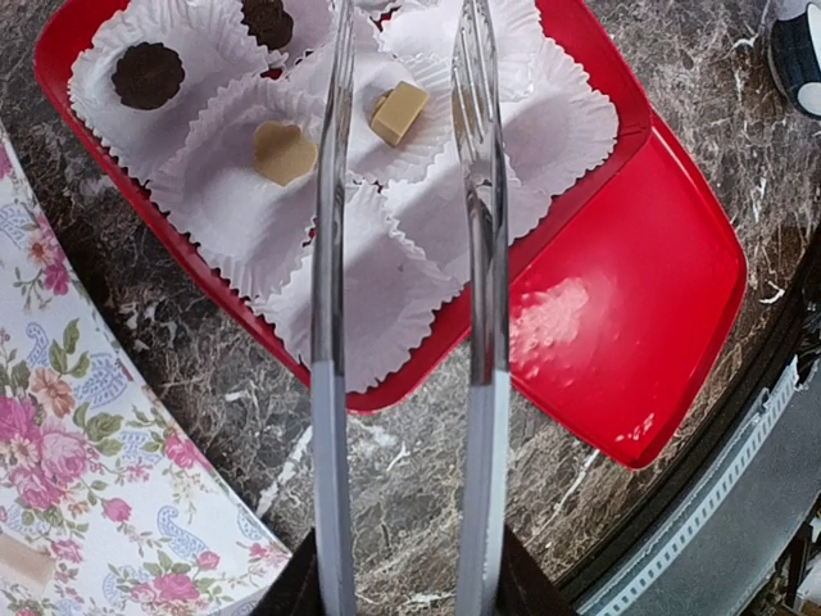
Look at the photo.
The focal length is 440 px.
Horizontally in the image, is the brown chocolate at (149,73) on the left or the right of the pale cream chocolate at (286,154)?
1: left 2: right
1
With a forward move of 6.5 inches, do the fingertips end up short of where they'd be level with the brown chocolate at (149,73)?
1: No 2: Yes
1
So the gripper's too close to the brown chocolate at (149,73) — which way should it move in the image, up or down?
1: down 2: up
1
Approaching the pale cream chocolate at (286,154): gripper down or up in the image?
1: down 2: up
2
